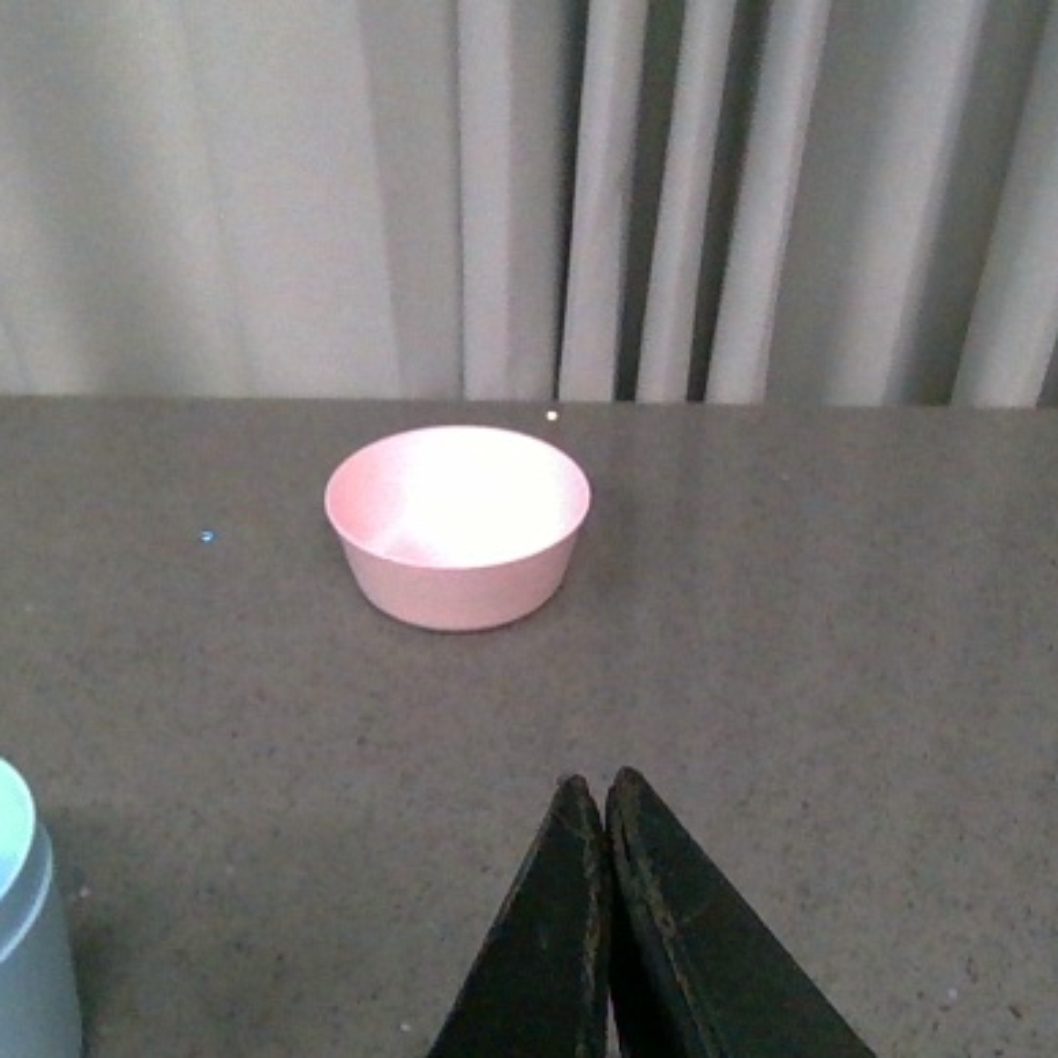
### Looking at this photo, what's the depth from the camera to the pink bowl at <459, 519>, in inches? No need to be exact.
Approximately 22 in.

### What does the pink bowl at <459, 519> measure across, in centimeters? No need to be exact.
My estimate is 11 cm.

